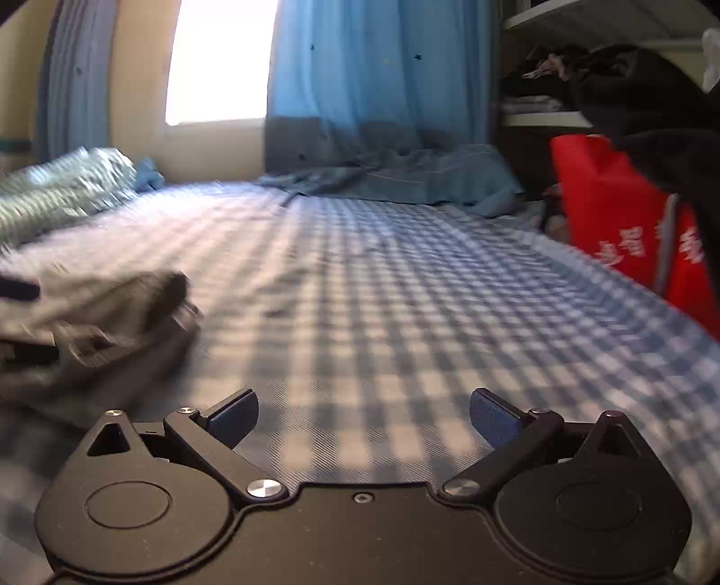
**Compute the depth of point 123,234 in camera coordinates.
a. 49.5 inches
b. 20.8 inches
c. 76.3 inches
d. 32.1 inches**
b. 20.8 inches

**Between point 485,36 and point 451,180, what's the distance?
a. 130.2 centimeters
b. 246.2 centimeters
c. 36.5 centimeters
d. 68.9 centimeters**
d. 68.9 centimeters

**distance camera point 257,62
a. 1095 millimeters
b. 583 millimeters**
a. 1095 millimeters

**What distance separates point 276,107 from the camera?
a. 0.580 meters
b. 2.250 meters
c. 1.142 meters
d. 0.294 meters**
c. 1.142 meters

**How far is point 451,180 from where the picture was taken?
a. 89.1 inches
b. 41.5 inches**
b. 41.5 inches

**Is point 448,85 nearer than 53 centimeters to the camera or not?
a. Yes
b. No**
b. No

